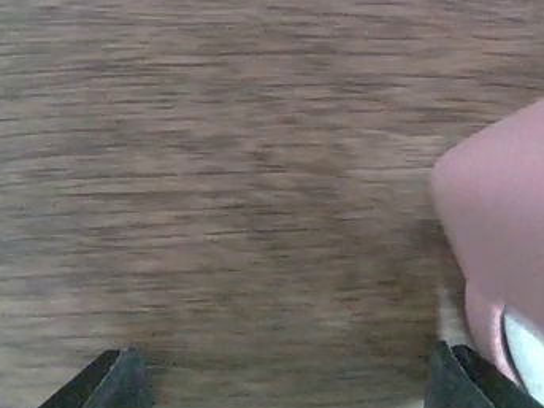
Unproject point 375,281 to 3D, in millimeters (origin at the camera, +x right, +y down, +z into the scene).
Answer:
(16, 12, 98)

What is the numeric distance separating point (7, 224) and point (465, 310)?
72 millimetres

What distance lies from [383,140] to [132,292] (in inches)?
1.76

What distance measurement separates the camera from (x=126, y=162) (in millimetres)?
93

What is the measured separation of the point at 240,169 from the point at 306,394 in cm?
3.8

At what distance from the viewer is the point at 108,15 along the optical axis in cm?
8.8

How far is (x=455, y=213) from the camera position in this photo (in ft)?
0.299

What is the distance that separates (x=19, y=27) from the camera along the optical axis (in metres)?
0.088

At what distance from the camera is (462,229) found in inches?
3.58

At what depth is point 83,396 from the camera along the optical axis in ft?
0.258

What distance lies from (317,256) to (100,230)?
33 millimetres

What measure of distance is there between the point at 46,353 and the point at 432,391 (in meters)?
0.059

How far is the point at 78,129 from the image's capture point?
92mm

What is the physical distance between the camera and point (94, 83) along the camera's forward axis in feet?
0.296

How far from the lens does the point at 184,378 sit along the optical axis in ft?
0.328

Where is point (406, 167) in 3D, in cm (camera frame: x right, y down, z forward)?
(2.1, -0.6, 9.4)

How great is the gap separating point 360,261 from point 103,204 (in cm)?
4.0

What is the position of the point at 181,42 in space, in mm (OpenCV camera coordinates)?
(-13, -24, 89)
